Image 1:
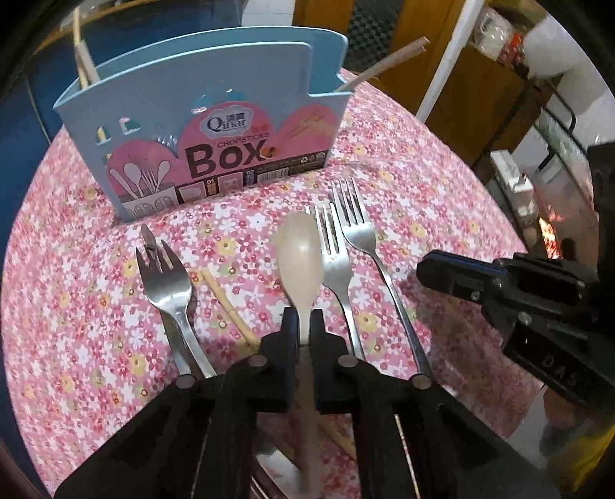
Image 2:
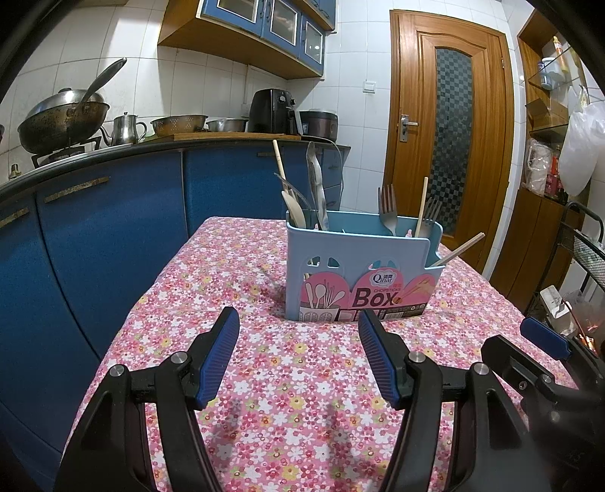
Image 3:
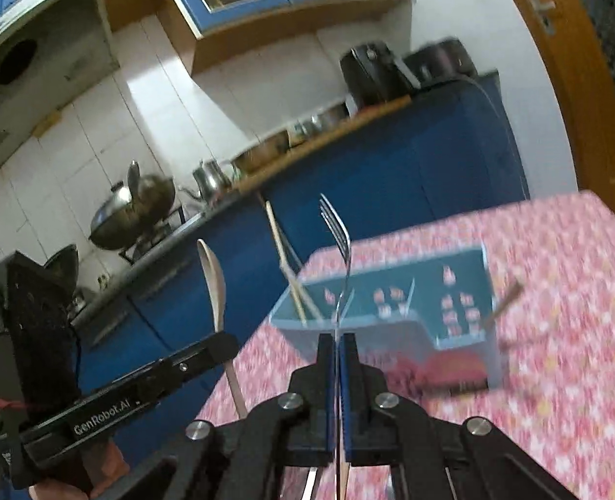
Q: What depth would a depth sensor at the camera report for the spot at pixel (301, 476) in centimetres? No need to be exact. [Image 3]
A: 22 centimetres
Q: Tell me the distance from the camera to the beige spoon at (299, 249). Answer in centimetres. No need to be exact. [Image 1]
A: 13 centimetres
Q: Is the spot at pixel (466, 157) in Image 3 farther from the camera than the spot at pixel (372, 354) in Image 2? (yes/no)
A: yes
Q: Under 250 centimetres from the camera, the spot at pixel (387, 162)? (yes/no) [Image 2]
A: yes
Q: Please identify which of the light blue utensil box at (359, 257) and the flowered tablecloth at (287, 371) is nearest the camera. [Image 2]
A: the flowered tablecloth
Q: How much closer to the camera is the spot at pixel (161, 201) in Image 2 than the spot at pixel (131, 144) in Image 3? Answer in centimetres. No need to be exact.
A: 49 centimetres
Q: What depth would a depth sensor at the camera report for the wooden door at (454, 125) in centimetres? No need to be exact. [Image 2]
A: 108 centimetres
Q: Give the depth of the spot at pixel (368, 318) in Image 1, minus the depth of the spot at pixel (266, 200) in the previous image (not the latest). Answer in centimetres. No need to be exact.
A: -74 centimetres
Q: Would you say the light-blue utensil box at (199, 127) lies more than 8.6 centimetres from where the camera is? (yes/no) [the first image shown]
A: yes
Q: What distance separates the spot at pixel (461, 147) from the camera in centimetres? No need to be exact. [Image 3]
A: 97 centimetres
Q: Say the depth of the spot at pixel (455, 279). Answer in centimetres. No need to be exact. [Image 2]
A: 34 centimetres
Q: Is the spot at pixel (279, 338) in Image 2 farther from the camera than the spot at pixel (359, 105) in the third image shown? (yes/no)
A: no
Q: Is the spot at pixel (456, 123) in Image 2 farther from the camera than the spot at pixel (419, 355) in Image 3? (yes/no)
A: yes
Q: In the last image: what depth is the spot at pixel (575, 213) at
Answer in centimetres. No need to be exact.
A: 30 centimetres
